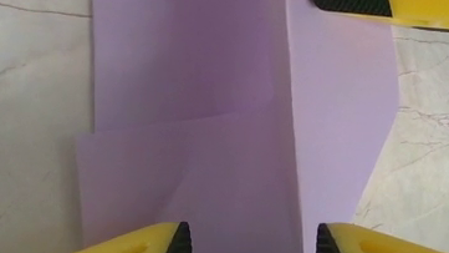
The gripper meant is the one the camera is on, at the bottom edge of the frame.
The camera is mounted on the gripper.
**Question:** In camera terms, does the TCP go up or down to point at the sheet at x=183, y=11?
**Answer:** Shift up, then it points at the sheet at x=183, y=11.

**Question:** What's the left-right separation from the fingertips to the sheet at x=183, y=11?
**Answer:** 16 millimeters left, more or less.

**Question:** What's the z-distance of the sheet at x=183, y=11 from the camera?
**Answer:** Approximately 113 millimeters.

